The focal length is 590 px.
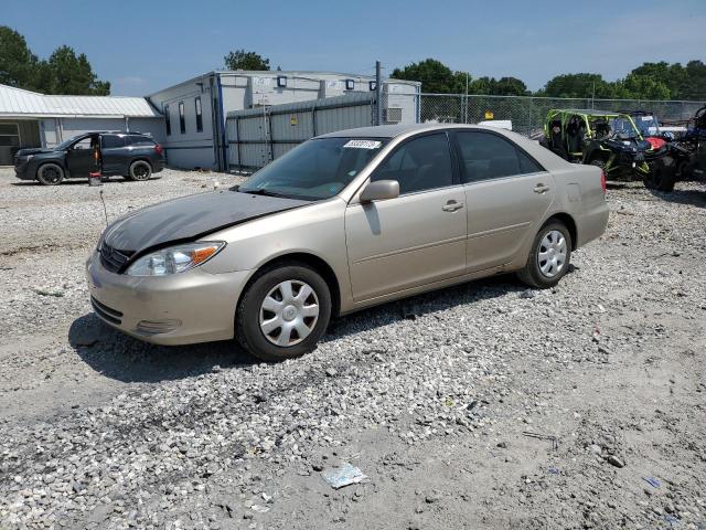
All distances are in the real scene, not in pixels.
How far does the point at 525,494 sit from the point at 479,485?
0.22 metres

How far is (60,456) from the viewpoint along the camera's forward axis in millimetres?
3068

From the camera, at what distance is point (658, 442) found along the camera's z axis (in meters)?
3.18

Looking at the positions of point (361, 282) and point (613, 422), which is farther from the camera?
point (361, 282)

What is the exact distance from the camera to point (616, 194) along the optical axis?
526 inches

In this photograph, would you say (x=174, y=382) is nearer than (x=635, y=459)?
No

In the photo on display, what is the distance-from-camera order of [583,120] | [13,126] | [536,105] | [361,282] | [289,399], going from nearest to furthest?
[289,399], [361,282], [583,120], [536,105], [13,126]

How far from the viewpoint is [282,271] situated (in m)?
4.05

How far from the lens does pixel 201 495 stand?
9.04 feet

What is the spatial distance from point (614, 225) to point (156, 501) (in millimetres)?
8962

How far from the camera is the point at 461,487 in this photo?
111 inches

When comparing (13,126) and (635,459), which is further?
(13,126)

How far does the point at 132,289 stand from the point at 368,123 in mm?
12554

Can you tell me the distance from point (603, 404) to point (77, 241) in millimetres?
8272

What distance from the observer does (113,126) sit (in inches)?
1362

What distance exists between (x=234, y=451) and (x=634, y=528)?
1.95 metres

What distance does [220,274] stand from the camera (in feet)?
12.6

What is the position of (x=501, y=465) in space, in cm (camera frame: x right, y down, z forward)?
(76, 102, 299)

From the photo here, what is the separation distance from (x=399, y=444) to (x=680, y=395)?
190 cm

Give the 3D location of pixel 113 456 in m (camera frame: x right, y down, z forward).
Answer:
(-1.25, 1.00, 3.06)

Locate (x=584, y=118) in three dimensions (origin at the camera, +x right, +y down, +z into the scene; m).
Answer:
(6.07, -3.84, 15.38)

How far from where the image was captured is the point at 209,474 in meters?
2.92

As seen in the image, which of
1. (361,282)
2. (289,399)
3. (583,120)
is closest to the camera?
(289,399)
